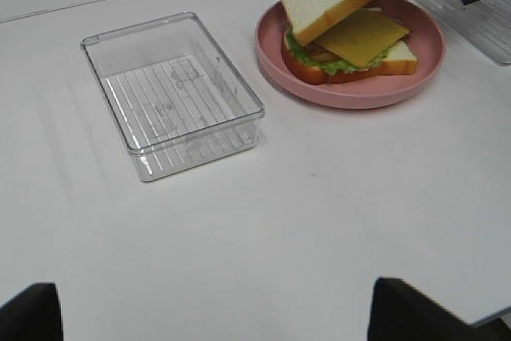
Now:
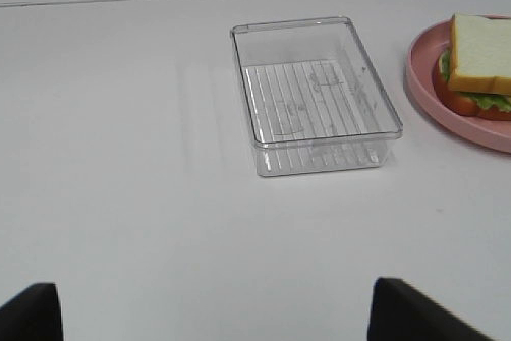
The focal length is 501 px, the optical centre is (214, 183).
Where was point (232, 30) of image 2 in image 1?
[82, 42]
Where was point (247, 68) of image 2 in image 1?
[108, 78]
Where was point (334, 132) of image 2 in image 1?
[205, 124]
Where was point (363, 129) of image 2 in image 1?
[231, 115]
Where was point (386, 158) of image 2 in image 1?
[257, 137]
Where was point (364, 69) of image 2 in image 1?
[219, 59]
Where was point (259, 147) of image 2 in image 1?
[135, 154]
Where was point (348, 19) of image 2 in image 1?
[193, 14]
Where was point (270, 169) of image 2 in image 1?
[151, 173]
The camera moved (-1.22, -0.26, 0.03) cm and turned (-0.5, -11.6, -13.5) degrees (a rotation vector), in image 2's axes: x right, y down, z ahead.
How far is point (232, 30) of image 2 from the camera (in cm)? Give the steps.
Match in image 1: (82, 42)
Lens distortion: small
Without the rotation = (82, 42) rotated by (0.5, 11.6, 13.5) degrees = (221, 26)
Disparity in x = 221 − 232 = -11 px
Pixels from centre = 221 − 214 = 7 px
Depth = (focal length × move right − pixels from centre × move ahead) / disparity = (501 × (-1.22) − 7 × 0.03) / (-11) = (-611.22 − 0.21) / (-11) = -611.43 / (-11) = 55.6 cm
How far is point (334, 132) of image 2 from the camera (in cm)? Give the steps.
Match in image 1: (205, 124)
Lens distortion: small
Without the rotation = (205, 124) rotated by (0.5, 11.6, 13.5) degrees = (322, 130)
Disparity in x = 322 − 334 = -12 px
Pixels from centre = 322 − 214 = 108 px
Depth = (focal length × move right − pixels from centre × move ahead) / disparity = (501 × (-1.22) − 108 × 0.03) / (-12) = (-611.22 − 3.24) / (-12) = -614.46 / (-12) = 51.2 cm
